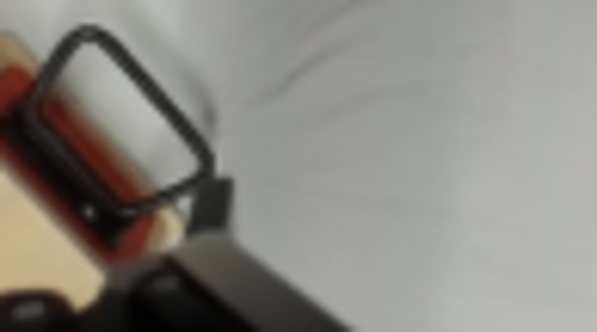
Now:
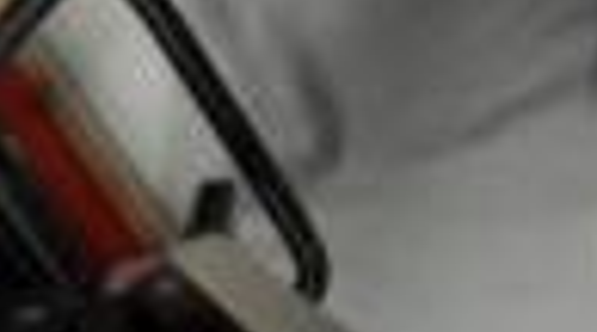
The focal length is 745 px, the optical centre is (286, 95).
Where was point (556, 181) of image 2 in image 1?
[328, 106]
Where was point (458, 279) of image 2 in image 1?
[293, 167]
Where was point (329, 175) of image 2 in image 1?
[216, 124]
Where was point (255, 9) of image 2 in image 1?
[164, 44]
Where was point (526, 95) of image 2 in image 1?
[304, 66]
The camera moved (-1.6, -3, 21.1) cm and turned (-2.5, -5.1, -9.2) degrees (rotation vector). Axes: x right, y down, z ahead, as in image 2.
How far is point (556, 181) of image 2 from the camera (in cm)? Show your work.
Match in image 1: (328, 106)
Lens distortion: small
With the camera's turn undone = (328, 106) rotated by (2.5, 5.1, 9.2) degrees = (395, 86)
Parallax in x = 395 - 556 = -161 px
Pixels from centre = 395 - 286 = 109 px
Depth = (focal length * move right - pixels from centre * move ahead) / parallax = (745 * (-1.6) - 109 * 21.1) / (-161) = (-1192 - 2299.9) / (-161) = -3491.9 / (-161) = 21.7 cm
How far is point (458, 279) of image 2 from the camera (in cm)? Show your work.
Match in image 1: (293, 167)
Lens distortion: small
With the camera's turn undone = (293, 167) rotated by (2.5, 5.1, 9.2) degrees = (350, 140)
Parallax in y = 140 - 279 = -139 px
Pixels from centre = 140 - 95 = 45 px
Depth = (focal length * move down - pixels from centre * move ahead) / parallax = (745 * (-3) - 45 * 21.1) / (-139) = (-2235 - 949.5) / (-139) = -3184.5 / (-139) = 22.9 cm
